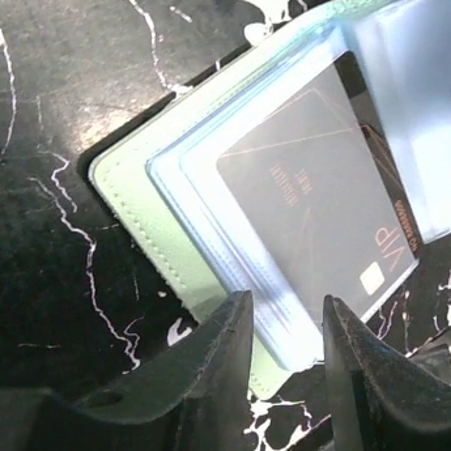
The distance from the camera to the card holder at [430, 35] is 6.0 inches.
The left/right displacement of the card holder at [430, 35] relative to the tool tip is 1.7 inches to the right.
